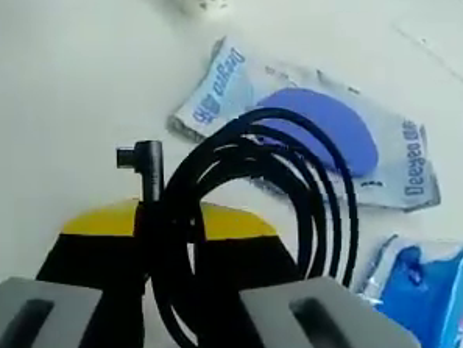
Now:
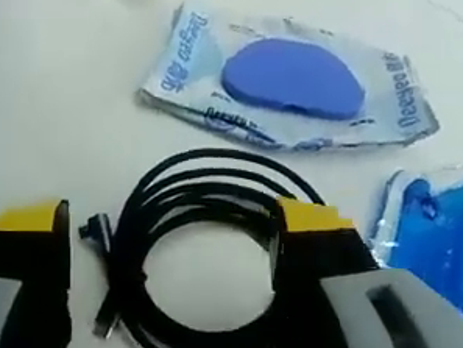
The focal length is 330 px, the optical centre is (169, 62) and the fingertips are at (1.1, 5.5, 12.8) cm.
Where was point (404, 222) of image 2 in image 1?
[391, 283]
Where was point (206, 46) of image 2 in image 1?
[240, 83]
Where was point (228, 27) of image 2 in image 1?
[263, 68]
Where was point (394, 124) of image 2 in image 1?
[401, 191]
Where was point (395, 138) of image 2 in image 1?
[398, 204]
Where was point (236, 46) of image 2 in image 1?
[268, 89]
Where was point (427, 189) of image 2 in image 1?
[418, 257]
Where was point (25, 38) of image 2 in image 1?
[64, 39]
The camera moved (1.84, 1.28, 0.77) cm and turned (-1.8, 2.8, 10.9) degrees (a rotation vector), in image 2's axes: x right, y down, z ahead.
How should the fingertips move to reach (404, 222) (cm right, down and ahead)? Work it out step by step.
Match in image 1: (391, 283)
Lens distortion: too large to triangulate
Depth by eye ≈ 14.1 cm
Right of the camera ≈ 14.0 cm
Down from the camera ≈ 9.5 cm
Offset = (right, down, depth) - fingertips = (14.0, 9.5, 14.1) - (1.1, 5.5, 12.8) = (12.9, 4.0, 1.3) cm
If I closed now, would that point be between the fingertips? no
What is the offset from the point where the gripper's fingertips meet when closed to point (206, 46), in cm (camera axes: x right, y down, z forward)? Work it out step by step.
Match in image 1: (240, 83)
Lens distortion: too large to triangulate
Depth by eye ≈ 27.5 cm
Right of the camera = (x - centre x) · depth / focal length = (206 - 169) · 27.5 / 330 = 3.1 cm
Down from the camera = (y - centre y) · depth / focal length = (46 - 62) · 27.5 / 330 = -1.3 cm
Offset = (right, down, depth) - fingertips = (3.1, -1.3, 27.5) - (1.1, 5.5, 12.8) = (2.0, -6.8, 14.7) cm
If I closed now, would that point be between the fingertips? no
